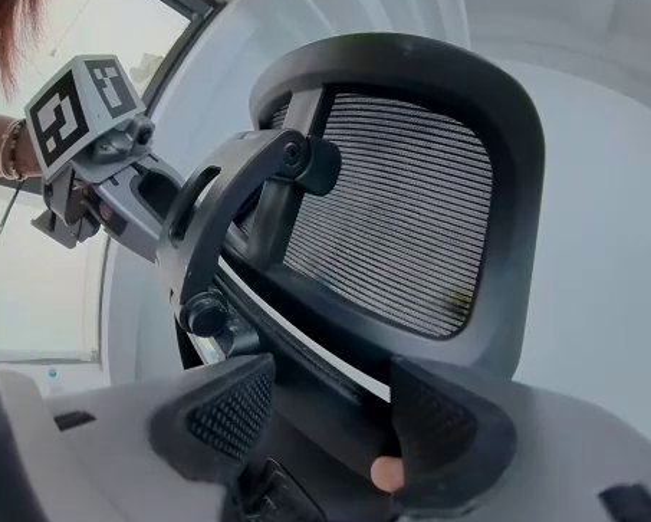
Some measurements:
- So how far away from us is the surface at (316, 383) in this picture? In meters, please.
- The depth is 0.092 meters.
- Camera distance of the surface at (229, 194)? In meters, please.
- The surface at (229, 194) sits about 0.096 meters away.
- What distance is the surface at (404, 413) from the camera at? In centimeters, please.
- The depth is 7.8 centimeters.
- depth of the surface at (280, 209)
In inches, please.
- Estimated at 4.5 inches.
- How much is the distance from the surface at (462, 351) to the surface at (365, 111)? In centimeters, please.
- approx 13.6 centimeters
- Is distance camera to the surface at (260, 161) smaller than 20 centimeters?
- yes
